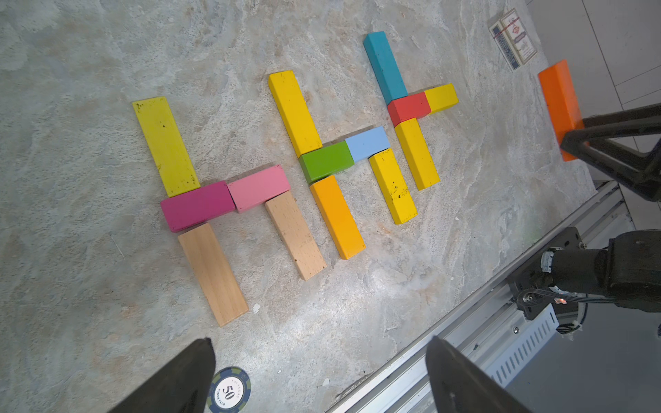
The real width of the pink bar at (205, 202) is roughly 3.0 centimeters.
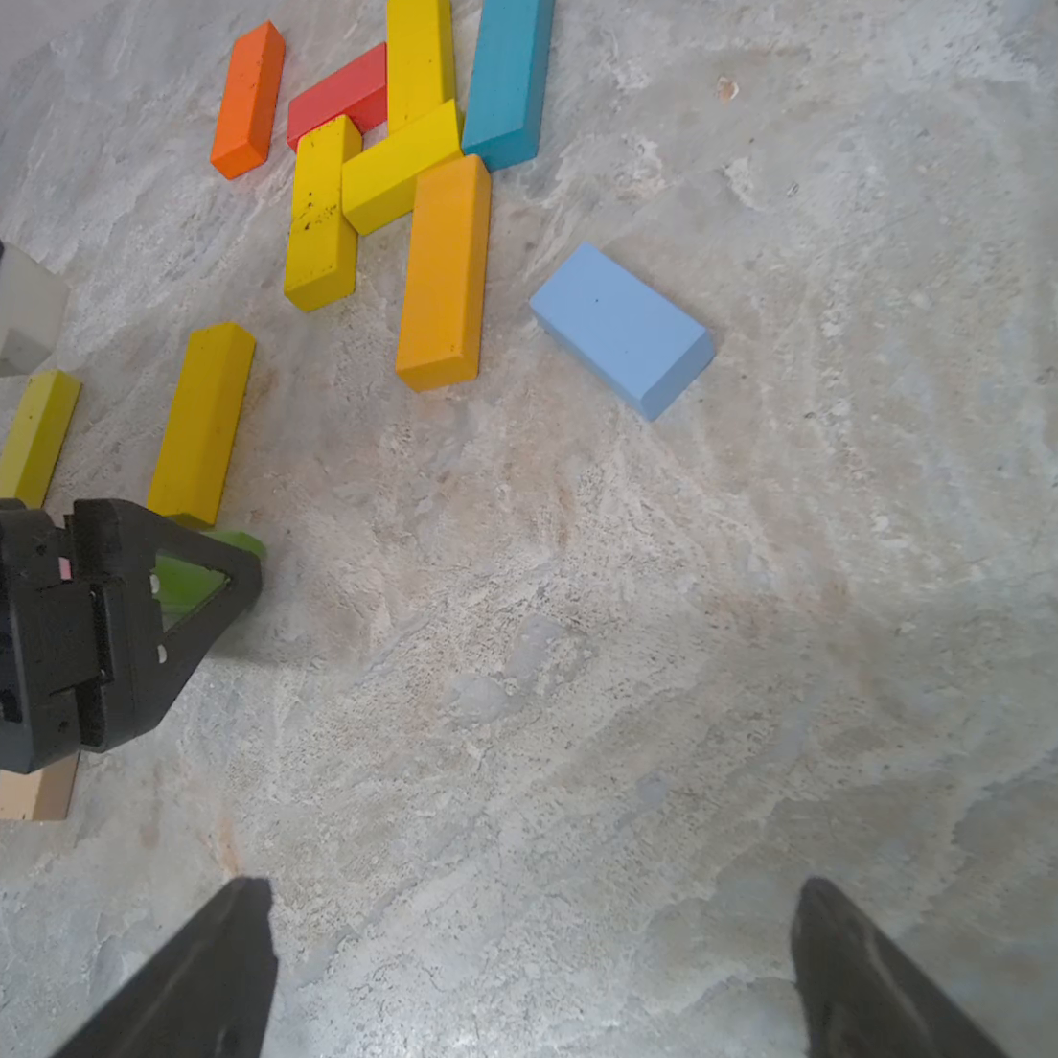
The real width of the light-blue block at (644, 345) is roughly 3.0 centimeters.
